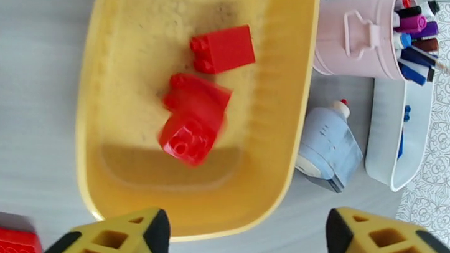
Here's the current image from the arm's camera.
Would rotating the camera to the right push the pink cup @ (350, 40) further from the centre of view?
No
Which half of the frame is the worse place to drop a tool that must not touch the part of the yellow tub @ (311, 22), left or right?
Right
Does a tool sliding straight from the red legos @ (197, 121) to the pink cup @ (350, 40) move toward the image's right edge?
Yes
